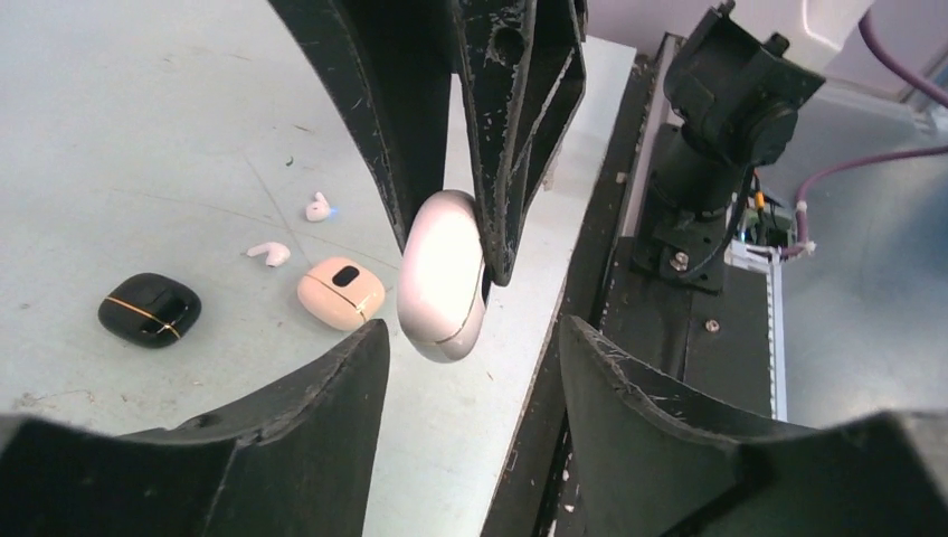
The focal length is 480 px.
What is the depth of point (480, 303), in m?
0.150
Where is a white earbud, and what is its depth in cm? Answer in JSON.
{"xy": [277, 252], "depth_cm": 33.8}
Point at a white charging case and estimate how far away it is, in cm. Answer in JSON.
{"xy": [443, 279], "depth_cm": 13.9}
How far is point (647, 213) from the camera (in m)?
0.391
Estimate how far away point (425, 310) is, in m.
0.138
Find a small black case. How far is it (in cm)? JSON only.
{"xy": [149, 312], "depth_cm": 28.7}
